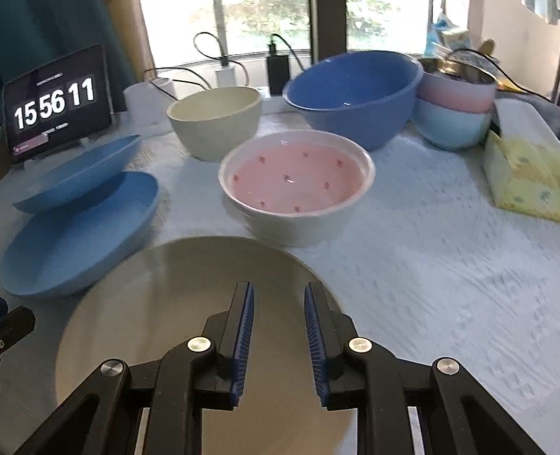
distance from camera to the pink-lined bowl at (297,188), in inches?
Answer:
10.9 inches.
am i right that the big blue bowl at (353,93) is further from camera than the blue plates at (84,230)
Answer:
Yes.
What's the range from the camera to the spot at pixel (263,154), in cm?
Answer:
26.4 centimetres.
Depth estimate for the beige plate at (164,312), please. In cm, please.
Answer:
19.7 centimetres.
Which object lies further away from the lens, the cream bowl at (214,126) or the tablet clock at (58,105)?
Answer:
The tablet clock.
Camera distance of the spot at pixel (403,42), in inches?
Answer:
67.9 inches.
